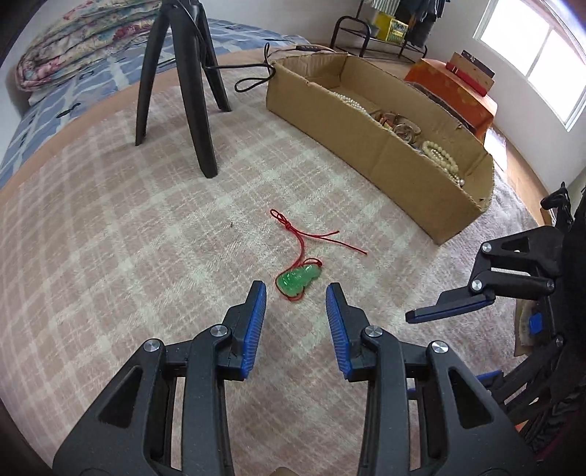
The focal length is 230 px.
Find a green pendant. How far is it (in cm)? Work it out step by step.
Pixel: (292, 281)
Edge pixels: (281, 290), (318, 265)
Apparent size = sqrt((318 - 281)^2 + (290 - 265)^2) = 45 px
Actual size ≈ 3.1 cm
Distance = focal length * actual size / apparent size = 230 * 3.1 / 45 = 15.8 cm
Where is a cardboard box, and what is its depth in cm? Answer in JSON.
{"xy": [442, 207], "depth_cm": 15.9}
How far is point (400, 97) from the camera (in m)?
0.260
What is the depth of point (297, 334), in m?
0.133
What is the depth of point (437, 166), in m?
0.140
